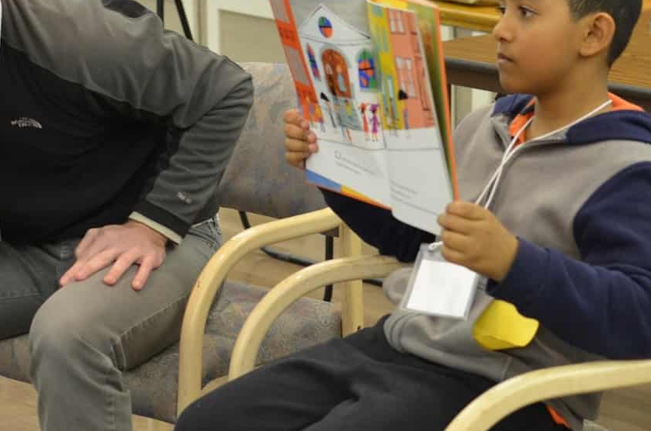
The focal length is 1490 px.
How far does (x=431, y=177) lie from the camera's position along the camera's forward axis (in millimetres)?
1399

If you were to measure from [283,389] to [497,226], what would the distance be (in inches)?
14.0

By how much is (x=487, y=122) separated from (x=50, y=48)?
1.99ft

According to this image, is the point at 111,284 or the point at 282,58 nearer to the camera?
the point at 111,284

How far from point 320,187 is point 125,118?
0.46m

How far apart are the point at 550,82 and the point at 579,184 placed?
0.39 feet

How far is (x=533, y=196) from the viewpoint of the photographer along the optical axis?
60.3 inches

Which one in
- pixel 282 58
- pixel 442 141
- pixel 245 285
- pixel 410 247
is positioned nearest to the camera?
pixel 442 141

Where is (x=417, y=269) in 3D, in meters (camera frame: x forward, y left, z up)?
(1.46, -0.09, -0.05)

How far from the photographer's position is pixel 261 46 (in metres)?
4.20

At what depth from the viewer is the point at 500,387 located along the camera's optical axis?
54.1 inches

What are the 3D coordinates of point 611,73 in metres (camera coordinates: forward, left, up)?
(2.54, -0.49, 0.24)

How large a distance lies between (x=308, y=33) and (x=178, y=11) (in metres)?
1.80

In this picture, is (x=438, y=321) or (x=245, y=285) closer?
(x=438, y=321)

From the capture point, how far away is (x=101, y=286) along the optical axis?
1.83 metres

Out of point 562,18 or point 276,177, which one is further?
point 276,177

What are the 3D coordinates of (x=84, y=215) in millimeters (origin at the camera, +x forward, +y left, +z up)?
(1978, 320, 1)

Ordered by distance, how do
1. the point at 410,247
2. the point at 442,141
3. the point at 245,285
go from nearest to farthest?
the point at 442,141
the point at 410,247
the point at 245,285

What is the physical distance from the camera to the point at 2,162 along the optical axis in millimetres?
1948

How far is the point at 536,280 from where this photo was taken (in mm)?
1357

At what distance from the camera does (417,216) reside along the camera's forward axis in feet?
4.70

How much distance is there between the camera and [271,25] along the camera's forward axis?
4.14 m

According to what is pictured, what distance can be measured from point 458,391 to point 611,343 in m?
0.19
